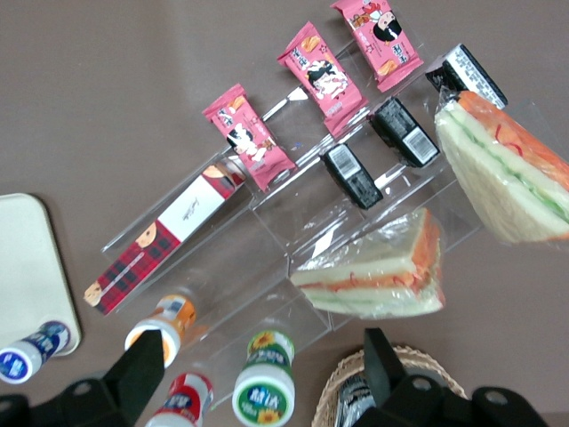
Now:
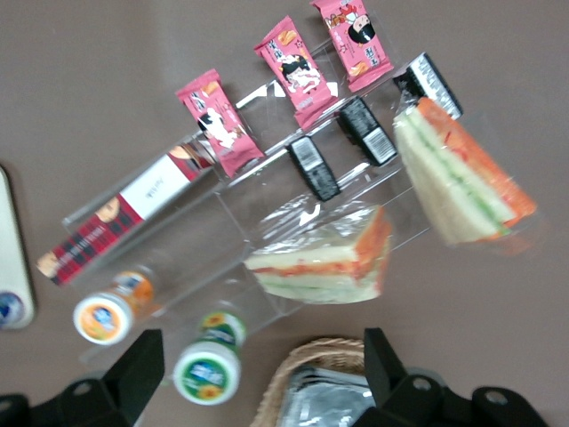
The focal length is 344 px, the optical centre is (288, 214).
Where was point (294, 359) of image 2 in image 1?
[344, 371]
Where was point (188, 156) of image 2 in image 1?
[222, 174]
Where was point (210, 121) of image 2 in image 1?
[239, 137]
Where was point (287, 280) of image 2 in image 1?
[338, 295]
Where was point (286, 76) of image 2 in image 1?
[313, 83]
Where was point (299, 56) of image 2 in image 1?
[324, 61]
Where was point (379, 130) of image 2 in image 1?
[418, 130]
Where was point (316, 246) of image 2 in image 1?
[368, 259]
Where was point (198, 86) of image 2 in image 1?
[225, 103]
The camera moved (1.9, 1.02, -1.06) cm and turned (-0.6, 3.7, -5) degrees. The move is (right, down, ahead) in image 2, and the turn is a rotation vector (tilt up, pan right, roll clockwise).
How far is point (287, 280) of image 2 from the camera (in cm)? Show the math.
Match in image 1: (338, 295)
Lens distortion: small
With the camera's turn undone = (338, 295) rotated by (0.6, -3.7, 5) degrees = (308, 294)
Disparity in x = 308 - 287 = 21 px
Pixels from centre = 308 - 288 = 20 px
Depth = (focal length * move right - pixels from centre * move ahead) / disparity = (344 * 1.9 - 20 * (-1.06)) / 21 = (653.6 - (-21.2)) / 21 = 674.8 / 21 = 32.1 cm
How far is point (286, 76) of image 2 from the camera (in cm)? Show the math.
Match in image 1: (313, 83)
Lens distortion: small
With the camera's turn undone = (313, 83) rotated by (0.6, -3.7, 5) degrees = (302, 81)
Disparity in x = 302 - 286 = 16 px
Pixels from centre = 302 - 288 = 14 px
Depth = (focal length * move right - pixels from centre * move ahead) / disparity = (344 * 1.9 - 14 * (-1.06)) / 16 = (653.6 - (-14.84)) / 16 = 668.44 / 16 = 41.8 cm
